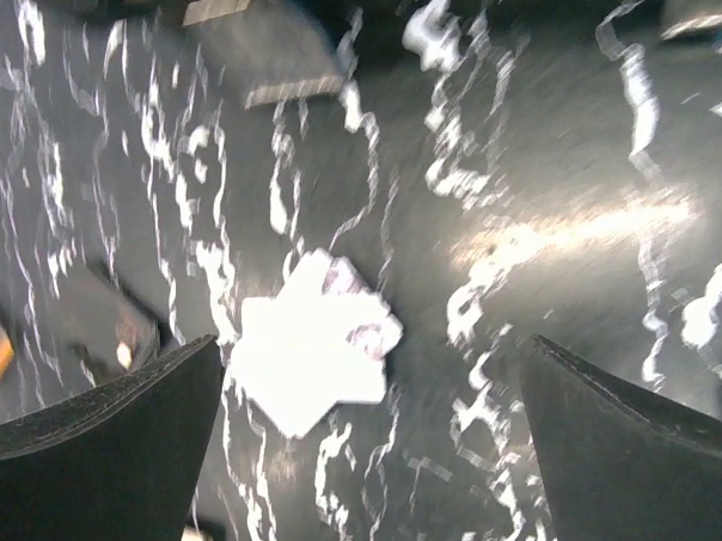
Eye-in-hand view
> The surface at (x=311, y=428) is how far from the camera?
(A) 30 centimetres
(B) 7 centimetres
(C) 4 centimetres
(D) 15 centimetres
(A)
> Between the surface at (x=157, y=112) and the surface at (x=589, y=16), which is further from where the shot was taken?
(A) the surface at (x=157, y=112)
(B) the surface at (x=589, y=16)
(A)
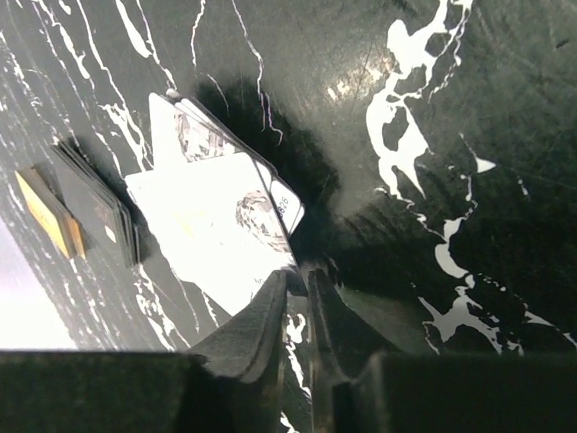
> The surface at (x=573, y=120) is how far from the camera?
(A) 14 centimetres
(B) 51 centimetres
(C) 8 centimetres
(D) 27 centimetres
(C)
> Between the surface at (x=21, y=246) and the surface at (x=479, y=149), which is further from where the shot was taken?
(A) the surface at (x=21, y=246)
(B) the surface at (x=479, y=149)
(A)
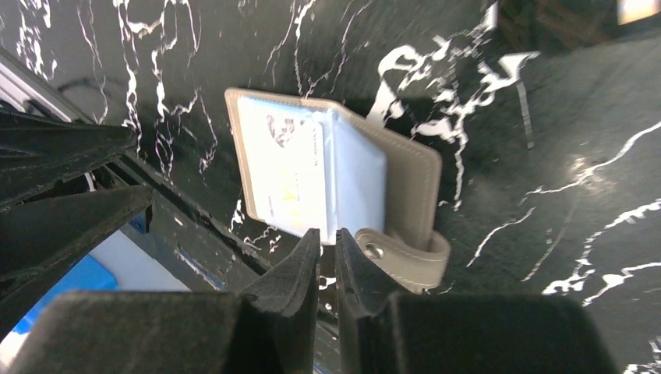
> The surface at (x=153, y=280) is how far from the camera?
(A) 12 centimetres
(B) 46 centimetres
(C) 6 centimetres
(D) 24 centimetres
(B)
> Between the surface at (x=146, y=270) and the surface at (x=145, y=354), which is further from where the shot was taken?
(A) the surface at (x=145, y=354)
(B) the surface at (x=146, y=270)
(B)
